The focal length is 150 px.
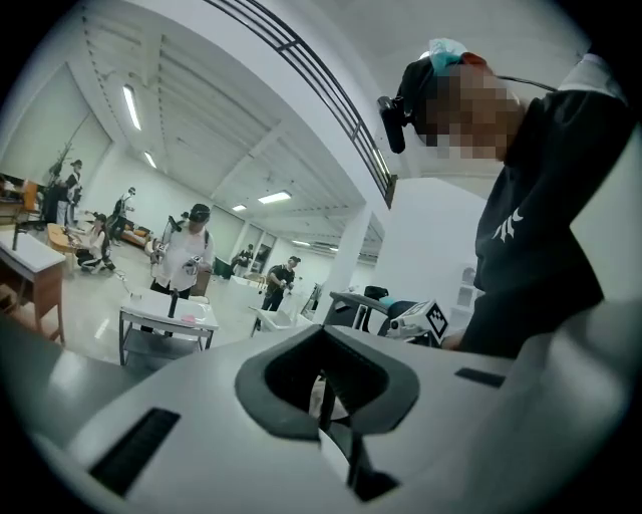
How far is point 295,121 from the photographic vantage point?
3.778ft

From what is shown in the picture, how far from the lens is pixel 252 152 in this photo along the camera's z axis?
1851 mm

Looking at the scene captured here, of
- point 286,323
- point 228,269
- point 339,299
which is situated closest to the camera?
point 339,299

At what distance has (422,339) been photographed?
7.95 inches

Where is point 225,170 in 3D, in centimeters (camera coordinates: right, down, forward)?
(-226.5, -200.7, 291.5)

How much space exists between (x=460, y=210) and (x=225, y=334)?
4.55 metres

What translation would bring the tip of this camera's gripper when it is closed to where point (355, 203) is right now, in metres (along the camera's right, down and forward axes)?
(0.511, -0.871, 2.144)

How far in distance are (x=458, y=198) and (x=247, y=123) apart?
3701 mm

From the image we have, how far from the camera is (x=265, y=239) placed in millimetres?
4992

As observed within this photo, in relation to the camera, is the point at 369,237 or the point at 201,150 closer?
the point at 201,150

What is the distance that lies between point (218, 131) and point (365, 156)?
8.160ft

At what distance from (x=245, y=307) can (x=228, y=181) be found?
316.9cm

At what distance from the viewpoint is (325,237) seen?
17.421ft

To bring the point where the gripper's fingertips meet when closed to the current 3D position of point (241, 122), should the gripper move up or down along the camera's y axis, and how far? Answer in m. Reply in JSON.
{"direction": "up", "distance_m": 1.862}

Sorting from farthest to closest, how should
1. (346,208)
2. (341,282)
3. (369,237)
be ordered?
1. (369,237)
2. (346,208)
3. (341,282)

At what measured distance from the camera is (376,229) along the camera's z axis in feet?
9.60

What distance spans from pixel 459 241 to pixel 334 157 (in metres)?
2.37

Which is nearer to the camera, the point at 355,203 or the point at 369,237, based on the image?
the point at 355,203

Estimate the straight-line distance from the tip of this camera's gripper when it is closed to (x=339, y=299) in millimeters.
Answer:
1330

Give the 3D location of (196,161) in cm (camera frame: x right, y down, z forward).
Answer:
(-307.1, -231.4, 269.9)

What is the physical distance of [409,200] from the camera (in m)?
2.75

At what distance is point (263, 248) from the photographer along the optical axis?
4992 millimetres

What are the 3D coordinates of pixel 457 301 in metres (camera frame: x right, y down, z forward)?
(1.979, 0.670, 1.726)

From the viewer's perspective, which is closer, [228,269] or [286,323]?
[286,323]

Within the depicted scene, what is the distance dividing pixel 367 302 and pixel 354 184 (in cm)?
146.4

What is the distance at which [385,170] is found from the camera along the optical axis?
116.09 inches

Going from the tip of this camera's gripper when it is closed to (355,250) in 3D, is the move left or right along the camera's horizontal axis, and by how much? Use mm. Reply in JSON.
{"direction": "right", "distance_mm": 467}
